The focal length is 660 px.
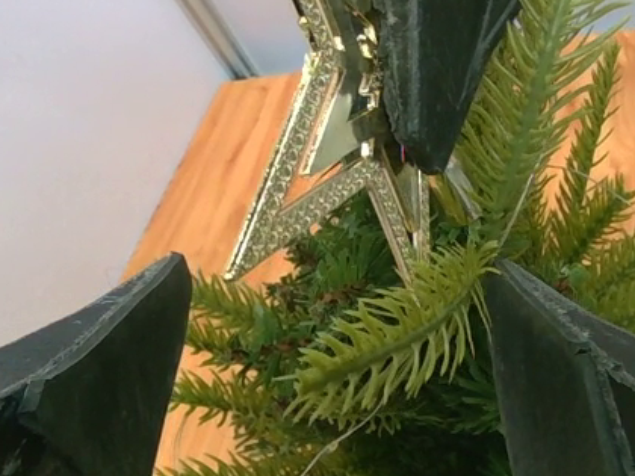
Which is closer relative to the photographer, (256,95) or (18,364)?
(18,364)

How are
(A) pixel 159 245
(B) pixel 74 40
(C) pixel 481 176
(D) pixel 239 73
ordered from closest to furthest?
(C) pixel 481 176
(B) pixel 74 40
(A) pixel 159 245
(D) pixel 239 73

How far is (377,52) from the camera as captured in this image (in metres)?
0.105

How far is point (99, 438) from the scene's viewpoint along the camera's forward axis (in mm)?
97

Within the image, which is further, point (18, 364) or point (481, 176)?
point (481, 176)

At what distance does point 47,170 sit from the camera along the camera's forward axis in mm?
713

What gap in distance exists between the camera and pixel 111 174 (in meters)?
0.790

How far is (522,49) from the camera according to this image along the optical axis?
0.406 feet

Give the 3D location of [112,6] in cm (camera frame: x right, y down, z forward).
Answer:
(-24.8, -28.1, 78.3)

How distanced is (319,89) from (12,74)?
2.222 feet

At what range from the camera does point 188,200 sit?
83.1 centimetres

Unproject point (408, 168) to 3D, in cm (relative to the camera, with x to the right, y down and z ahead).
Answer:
(1.7, -1.3, 11.7)

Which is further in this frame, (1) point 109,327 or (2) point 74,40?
(2) point 74,40

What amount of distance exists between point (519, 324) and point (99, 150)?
0.722 meters

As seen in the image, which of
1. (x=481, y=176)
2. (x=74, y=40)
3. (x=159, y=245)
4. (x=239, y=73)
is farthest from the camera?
(x=239, y=73)

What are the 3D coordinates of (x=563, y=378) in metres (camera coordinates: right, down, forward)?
(0.038, 0.022, 0.100)

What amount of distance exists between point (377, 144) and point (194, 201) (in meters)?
0.734

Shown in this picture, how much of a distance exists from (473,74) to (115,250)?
0.735 meters

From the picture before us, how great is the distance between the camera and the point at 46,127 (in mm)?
712

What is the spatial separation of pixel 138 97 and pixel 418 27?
77.4 cm

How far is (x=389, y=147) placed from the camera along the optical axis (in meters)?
0.112

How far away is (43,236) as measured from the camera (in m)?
0.711

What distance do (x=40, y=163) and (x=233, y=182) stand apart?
0.730 feet
